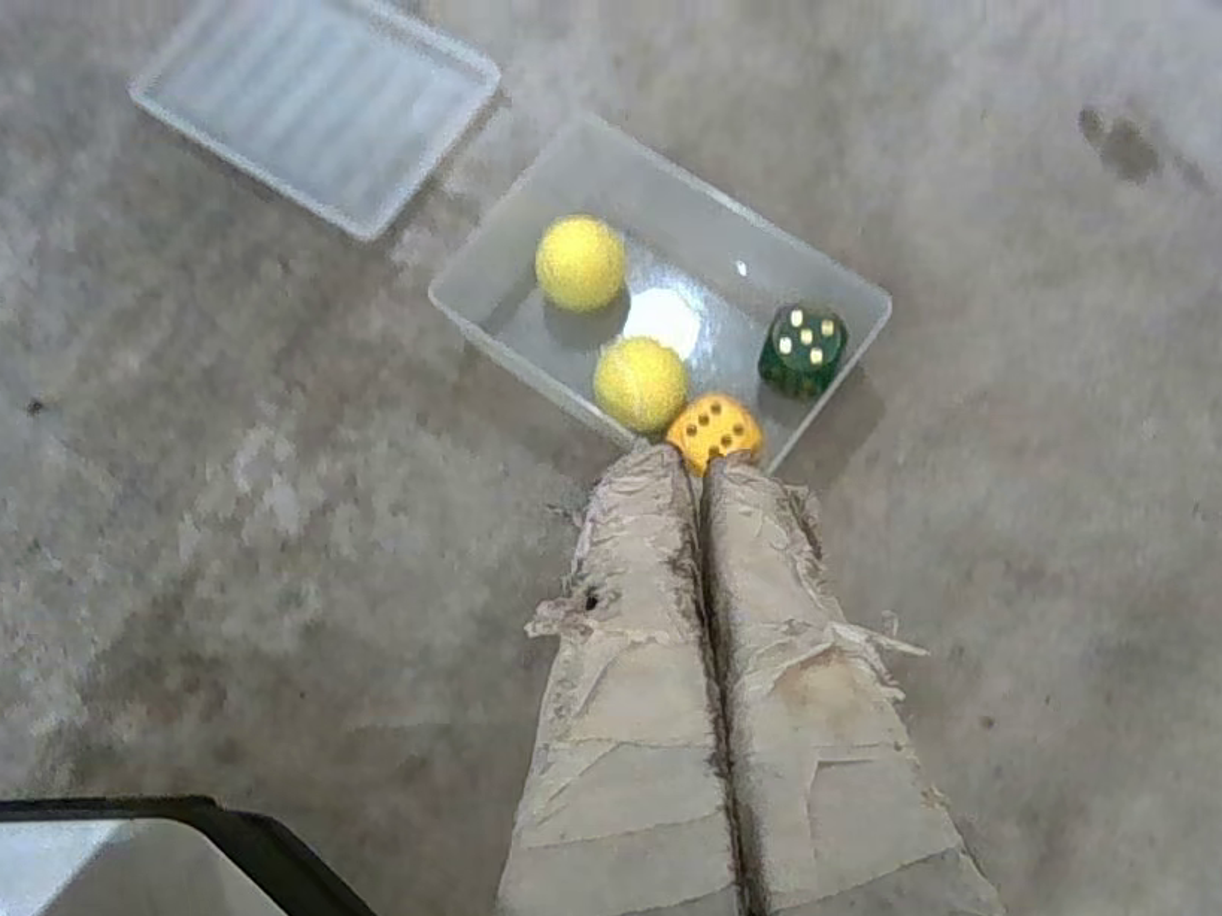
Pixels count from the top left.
10cm wide hole, the dark green die at x=803, y=348 pass or not
Return a boolean.
True

Measured side to side, is the tennis ball at x=578, y=255 larger than 20cm? Return a boolean.
False

Taking depth into account, what's the distance between the dark green die at x=803, y=348 and the tennis ball at x=578, y=255 in cm? Roughly is fine. Use a full sentence.
As the crow flies, the dark green die at x=803, y=348 to the tennis ball at x=578, y=255 is 17cm.

what depth is the dark green die at x=803, y=348 at
(in cm) Roughly is fine. Use a full sentence.
The dark green die at x=803, y=348 lies at roughly 64cm from the camera.

